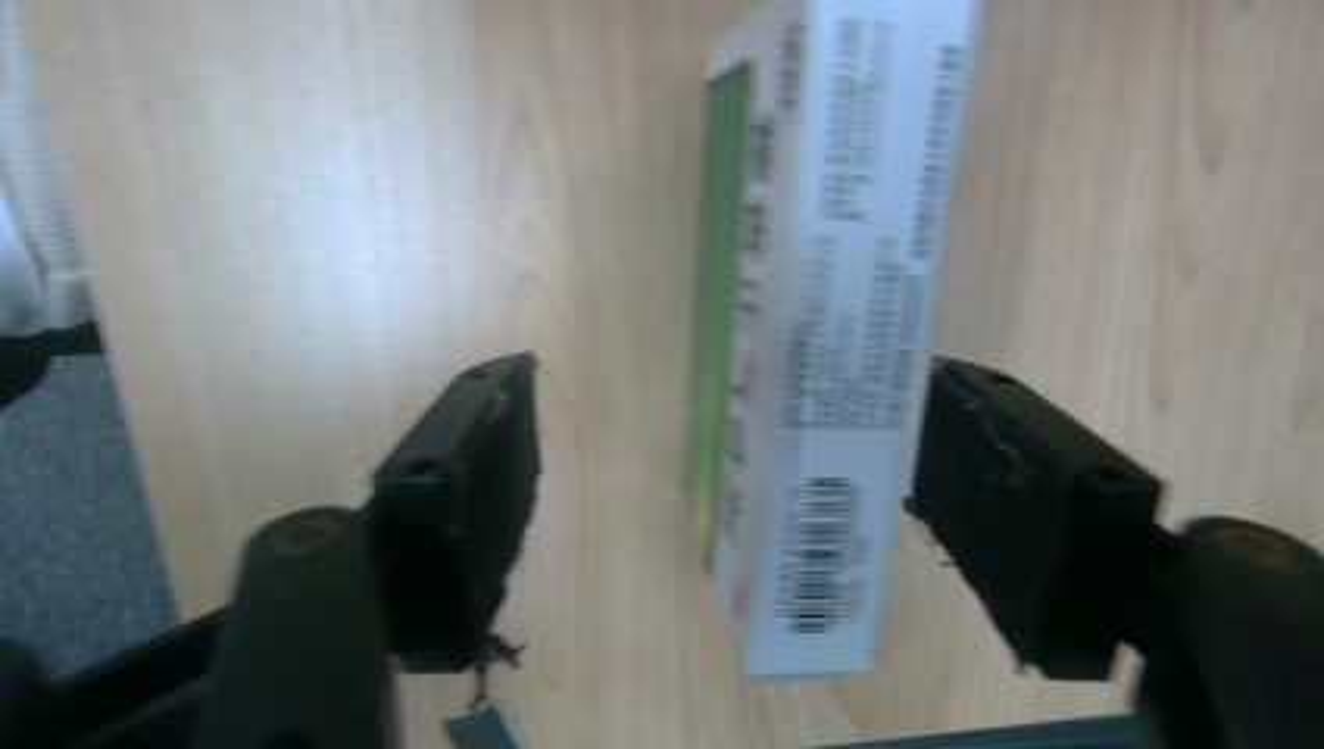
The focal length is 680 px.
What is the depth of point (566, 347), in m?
0.218
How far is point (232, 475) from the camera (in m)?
0.218
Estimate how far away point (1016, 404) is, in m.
0.084
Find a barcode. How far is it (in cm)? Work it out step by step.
Pixel: (810, 585)
Edge pixels: (785, 551), (844, 558)
Apparent span = √((844 − 785)² + (558 − 551)²) = 59 px
Physical span ≈ 1.2 cm
Distance from the camera = focal length × physical span ÷ apparent span = 680 × 1.2 ÷ 59 = 13.8 cm
